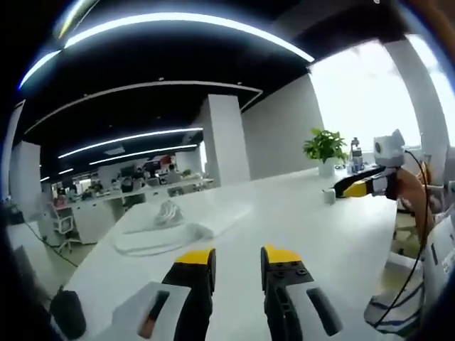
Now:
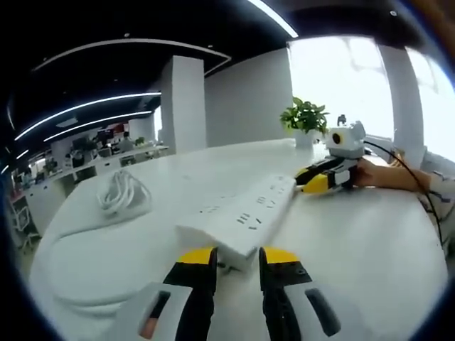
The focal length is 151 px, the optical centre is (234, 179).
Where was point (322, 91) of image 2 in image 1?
[348, 112]
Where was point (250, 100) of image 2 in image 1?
[285, 131]
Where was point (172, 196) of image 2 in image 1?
[198, 217]
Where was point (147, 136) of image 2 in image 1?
[194, 168]
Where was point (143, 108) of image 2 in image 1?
[188, 142]
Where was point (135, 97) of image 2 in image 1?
[179, 132]
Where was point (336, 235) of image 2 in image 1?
[268, 240]
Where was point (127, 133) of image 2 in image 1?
[174, 165]
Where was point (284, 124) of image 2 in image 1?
[308, 155]
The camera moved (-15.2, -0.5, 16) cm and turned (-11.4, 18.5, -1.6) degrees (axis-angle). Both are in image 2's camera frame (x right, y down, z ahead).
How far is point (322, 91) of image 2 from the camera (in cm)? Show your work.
In image 1: (348, 112)
Lens distortion: too large to triangulate
Estimated depth ≈ 177.0 cm
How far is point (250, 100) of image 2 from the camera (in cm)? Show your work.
In image 1: (285, 131)
Lens distortion: too large to triangulate
Estimated depth ≈ 271.1 cm
